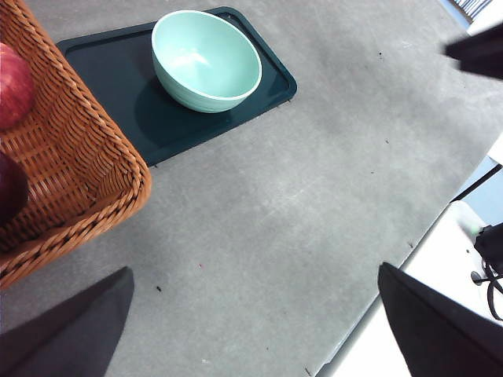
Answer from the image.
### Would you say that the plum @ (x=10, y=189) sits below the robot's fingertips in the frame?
no

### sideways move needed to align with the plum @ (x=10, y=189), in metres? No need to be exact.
0.17 m left

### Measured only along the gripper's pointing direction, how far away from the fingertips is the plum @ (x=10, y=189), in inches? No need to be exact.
about 5 in

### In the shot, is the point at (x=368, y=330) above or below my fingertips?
below

